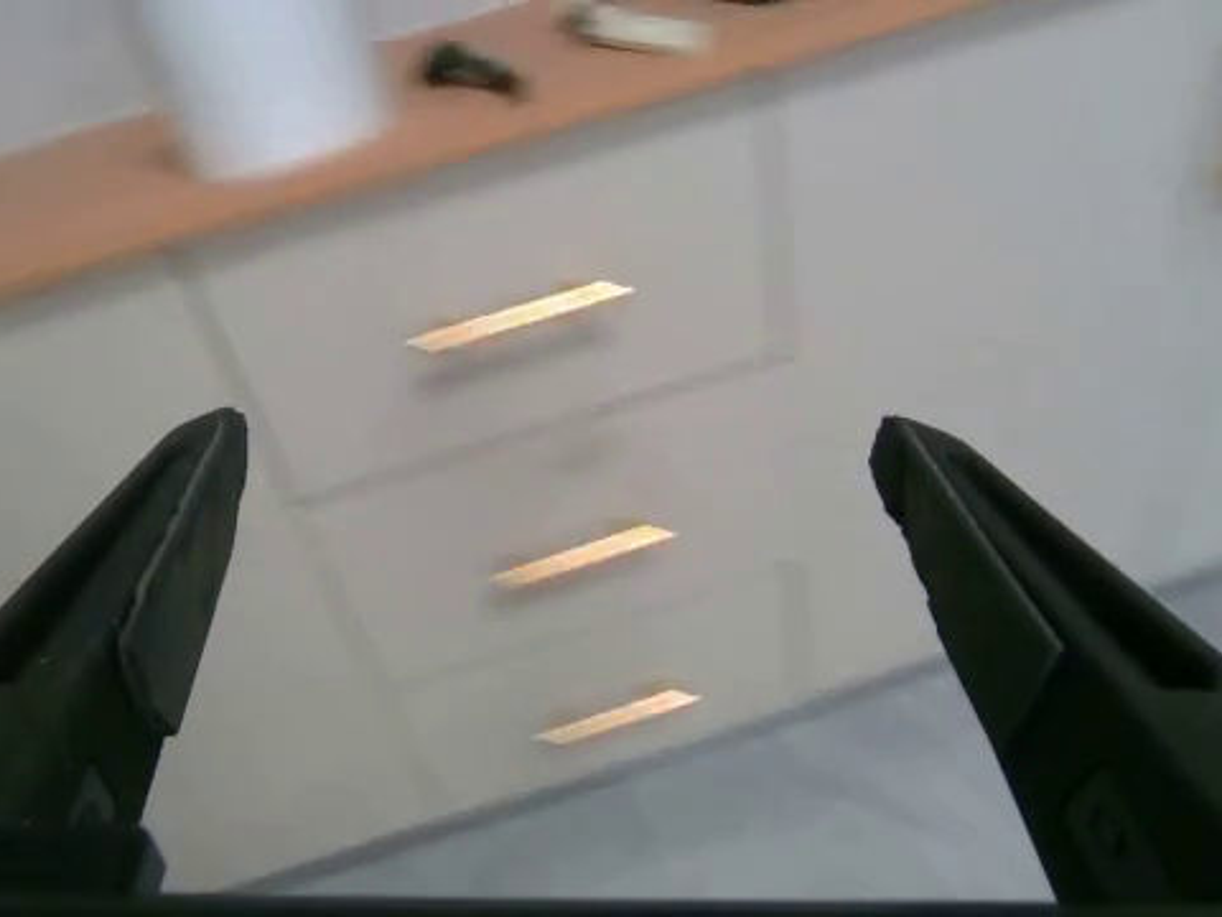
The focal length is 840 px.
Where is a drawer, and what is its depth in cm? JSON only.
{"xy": [619, 205], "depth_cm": 54.3}
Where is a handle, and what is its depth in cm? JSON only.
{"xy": [467, 332], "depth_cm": 57.3}
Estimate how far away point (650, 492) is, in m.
0.696
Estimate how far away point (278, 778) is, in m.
0.819
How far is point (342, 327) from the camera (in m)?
0.554
